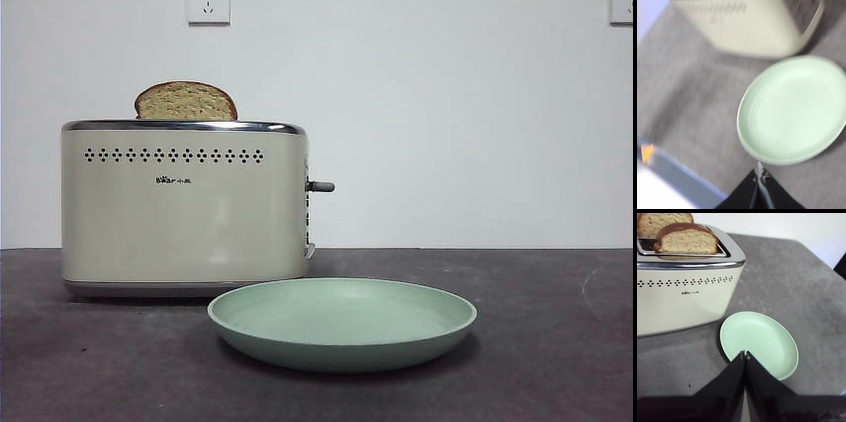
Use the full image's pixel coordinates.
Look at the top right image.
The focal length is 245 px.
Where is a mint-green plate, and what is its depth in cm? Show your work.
Position in the image: (796, 109)
Edge pixels: (750, 154), (838, 66)
Apparent span = √((838 − 750)² + (154 − 66)²) = 124 px
Physical span ≈ 19.9 cm
Distance from the camera = focal length × physical span / apparent span = 245 × 19.9 / 124 = 39.3 cm
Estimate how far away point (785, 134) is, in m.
0.412
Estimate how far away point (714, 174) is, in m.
0.452
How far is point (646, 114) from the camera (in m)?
0.628
